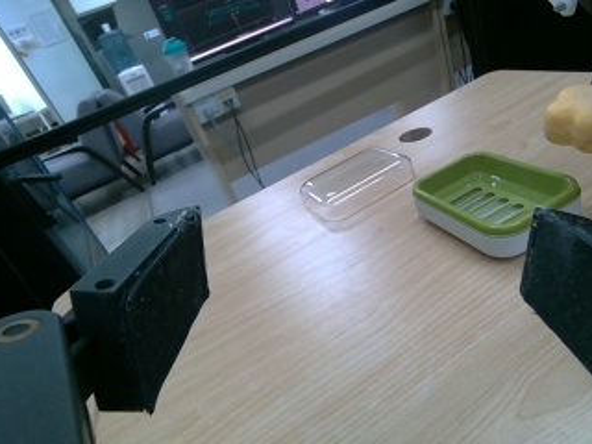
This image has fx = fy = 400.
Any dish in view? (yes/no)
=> Yes
